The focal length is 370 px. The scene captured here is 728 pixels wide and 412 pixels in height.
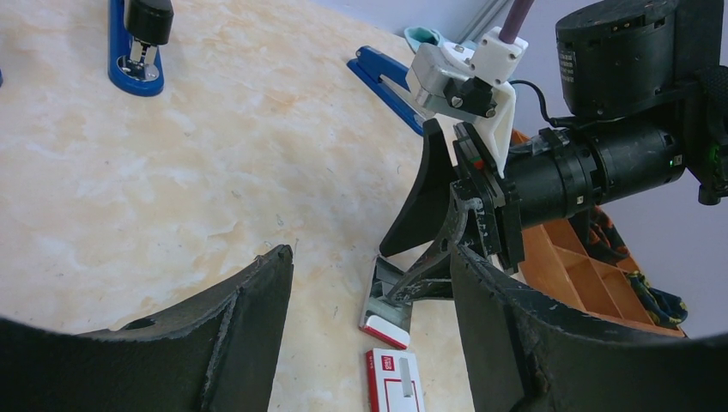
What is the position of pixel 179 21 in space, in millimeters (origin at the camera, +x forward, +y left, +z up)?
(365, 189, 183)

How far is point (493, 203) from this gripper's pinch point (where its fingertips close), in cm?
9.6

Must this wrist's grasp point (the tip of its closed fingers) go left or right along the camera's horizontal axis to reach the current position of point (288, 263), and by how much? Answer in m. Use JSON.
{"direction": "left", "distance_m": 0.032}

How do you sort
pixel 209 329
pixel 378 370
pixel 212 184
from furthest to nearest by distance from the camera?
pixel 212 184
pixel 378 370
pixel 209 329

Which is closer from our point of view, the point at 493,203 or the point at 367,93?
the point at 493,203

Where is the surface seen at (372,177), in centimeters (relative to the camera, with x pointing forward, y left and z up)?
(39.5, -0.2, 3.0)

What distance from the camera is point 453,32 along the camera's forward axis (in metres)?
0.85

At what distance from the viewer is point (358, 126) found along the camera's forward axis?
0.44 meters

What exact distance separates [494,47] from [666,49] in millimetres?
97

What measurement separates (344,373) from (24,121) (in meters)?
0.25

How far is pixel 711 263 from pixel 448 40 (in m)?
0.67

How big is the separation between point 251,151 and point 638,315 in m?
0.52

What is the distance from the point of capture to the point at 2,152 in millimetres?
205

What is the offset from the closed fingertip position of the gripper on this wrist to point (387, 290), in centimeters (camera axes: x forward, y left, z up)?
(14.9, -1.4, -4.9)

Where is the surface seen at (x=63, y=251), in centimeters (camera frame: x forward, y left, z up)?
(19.4, 16.2, -2.4)

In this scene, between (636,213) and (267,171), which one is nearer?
(267,171)

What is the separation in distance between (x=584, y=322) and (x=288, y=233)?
9.38 inches

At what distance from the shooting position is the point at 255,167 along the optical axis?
1.007 ft

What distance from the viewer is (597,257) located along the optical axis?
49.8 cm

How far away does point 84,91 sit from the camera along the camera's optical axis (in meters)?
0.26

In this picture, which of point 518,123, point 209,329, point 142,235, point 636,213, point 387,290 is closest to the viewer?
point 209,329

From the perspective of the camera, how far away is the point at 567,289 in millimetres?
405

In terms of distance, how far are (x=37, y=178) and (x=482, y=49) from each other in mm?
251

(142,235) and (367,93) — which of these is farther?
(367,93)

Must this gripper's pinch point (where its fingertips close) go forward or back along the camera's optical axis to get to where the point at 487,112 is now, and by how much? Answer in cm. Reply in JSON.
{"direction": "forward", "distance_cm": 4.7}

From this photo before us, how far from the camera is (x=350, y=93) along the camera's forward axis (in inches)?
18.79

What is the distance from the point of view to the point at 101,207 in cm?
21.8
